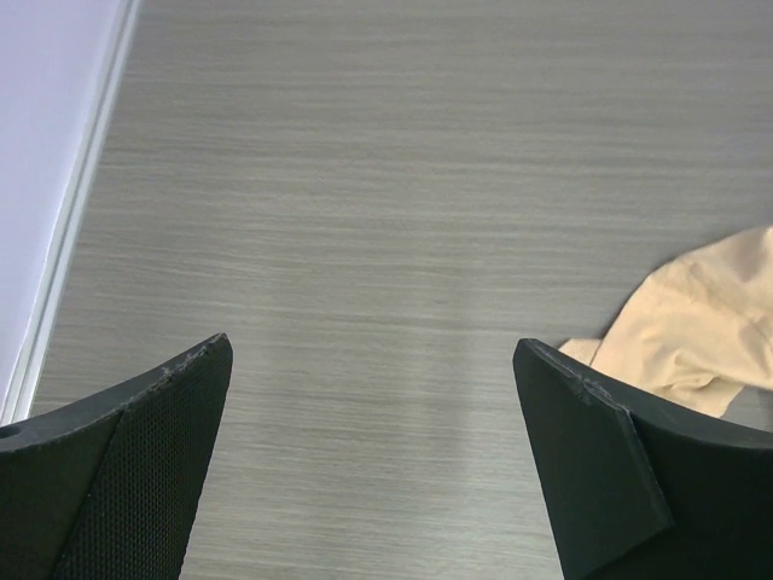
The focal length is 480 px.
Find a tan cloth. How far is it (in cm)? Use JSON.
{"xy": [689, 341], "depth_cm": 37.1}
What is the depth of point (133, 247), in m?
0.43
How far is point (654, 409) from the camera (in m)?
0.09
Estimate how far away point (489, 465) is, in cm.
36.1
